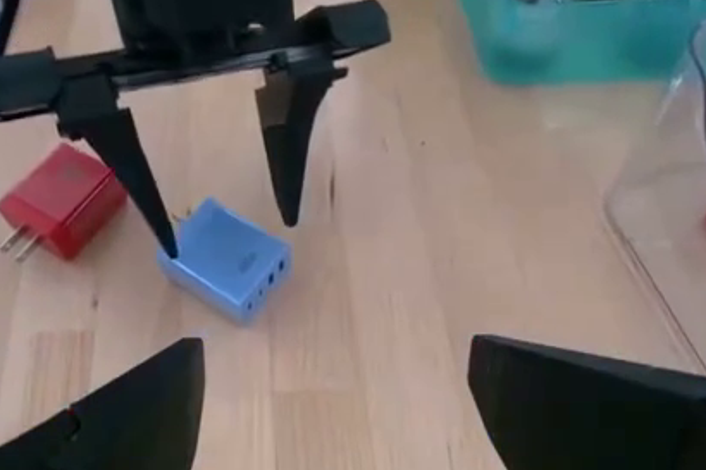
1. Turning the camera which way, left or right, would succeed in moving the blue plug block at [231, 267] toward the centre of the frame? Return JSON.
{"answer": "left"}
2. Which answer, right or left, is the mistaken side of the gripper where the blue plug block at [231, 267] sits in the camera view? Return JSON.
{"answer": "right"}
